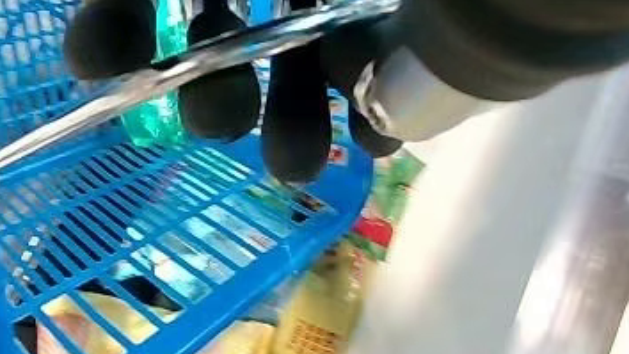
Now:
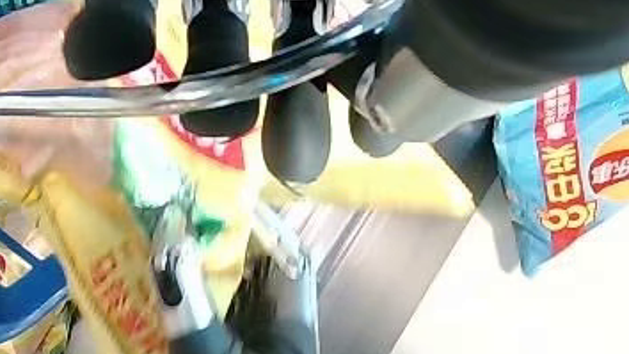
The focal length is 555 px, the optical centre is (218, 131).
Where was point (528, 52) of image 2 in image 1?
on the gripper
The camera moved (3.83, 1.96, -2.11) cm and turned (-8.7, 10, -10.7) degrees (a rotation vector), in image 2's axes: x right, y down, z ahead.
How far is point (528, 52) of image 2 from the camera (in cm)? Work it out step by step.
Match in image 1: it moves with the camera, so can't triangulate
Depth ≈ 6.4 cm
